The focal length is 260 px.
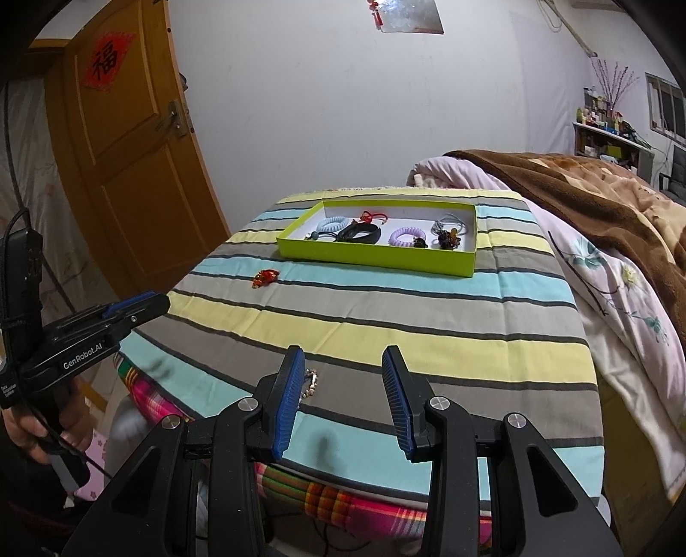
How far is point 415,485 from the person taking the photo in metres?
0.13

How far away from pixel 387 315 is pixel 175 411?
0.783ft

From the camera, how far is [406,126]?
4.077 feet

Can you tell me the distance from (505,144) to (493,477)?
6.360 feet

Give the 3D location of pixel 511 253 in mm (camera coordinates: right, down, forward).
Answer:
(220, -44, 287)

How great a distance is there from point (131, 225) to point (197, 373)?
1.34 m

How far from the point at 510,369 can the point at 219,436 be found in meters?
0.21

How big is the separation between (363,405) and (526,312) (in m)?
0.18

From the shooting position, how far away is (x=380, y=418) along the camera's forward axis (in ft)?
0.57

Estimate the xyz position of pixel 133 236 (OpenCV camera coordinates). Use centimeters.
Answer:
(-114.4, -28.1, 110.1)

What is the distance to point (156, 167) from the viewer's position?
0.90 meters

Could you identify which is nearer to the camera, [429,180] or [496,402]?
[496,402]

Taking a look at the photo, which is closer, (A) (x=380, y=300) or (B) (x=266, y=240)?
(A) (x=380, y=300)

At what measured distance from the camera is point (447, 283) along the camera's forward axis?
0.912 feet

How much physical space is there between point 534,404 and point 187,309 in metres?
0.42

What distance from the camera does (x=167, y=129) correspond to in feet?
2.61

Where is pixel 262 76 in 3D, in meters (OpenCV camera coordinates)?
(-0.403, -1.086, 0.991)

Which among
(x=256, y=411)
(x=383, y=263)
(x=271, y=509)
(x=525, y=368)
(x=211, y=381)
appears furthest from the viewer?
(x=383, y=263)

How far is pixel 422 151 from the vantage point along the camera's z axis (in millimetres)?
1335

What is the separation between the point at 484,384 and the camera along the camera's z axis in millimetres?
175

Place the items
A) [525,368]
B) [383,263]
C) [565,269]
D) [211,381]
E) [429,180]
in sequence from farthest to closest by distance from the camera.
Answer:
1. [429,180]
2. [565,269]
3. [383,263]
4. [211,381]
5. [525,368]

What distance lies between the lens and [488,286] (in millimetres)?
259

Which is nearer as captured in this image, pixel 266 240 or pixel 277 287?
pixel 277 287
